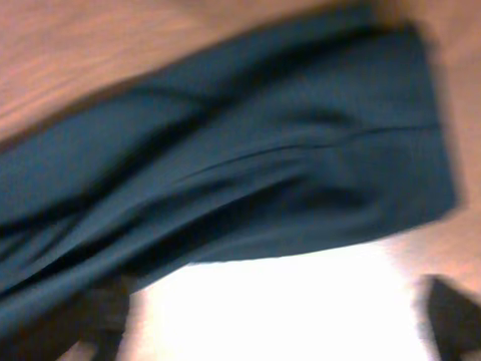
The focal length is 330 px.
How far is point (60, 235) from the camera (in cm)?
21.3
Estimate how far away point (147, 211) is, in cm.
21.2
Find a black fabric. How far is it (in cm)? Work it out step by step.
Pixel: (265, 154)
Edges: (156, 74), (209, 260)
Apparent size = √((209 - 156)² + (260 - 74)²) = 193 px
True size ≈ 12.5 cm
Distance from the camera = focal length · true size / apparent size = 330 · 12.5 / 193 = 21.4 cm
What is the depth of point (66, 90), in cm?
19.9
